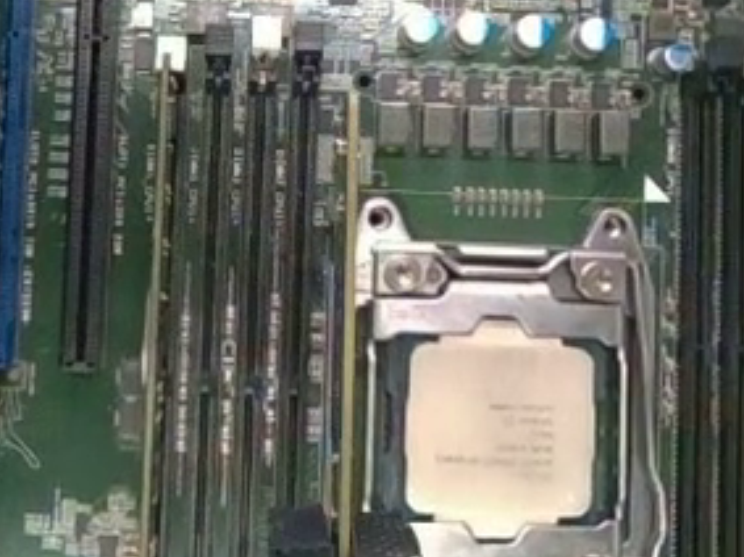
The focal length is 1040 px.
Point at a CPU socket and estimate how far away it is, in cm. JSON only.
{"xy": [513, 353], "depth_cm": 23.7}
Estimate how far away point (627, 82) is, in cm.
24.9
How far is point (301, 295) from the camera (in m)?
0.241
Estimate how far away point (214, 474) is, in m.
0.238
